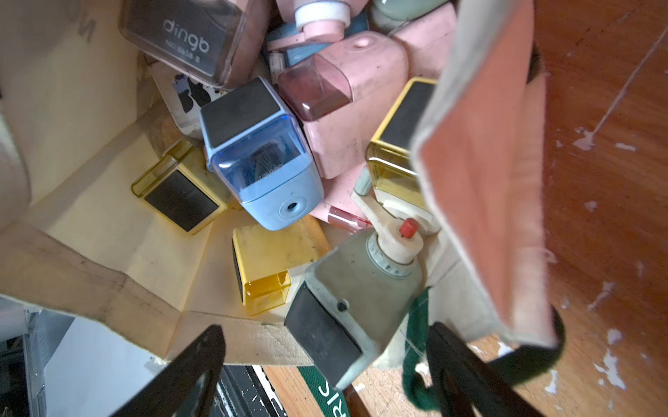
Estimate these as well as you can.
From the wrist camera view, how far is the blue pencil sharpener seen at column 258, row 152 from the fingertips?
approx. 93 millimeters

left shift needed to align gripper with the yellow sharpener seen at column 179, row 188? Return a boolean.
true

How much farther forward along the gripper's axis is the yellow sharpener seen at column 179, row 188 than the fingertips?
approx. 100 millimeters

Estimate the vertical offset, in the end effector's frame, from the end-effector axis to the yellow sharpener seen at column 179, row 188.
19 millimeters up

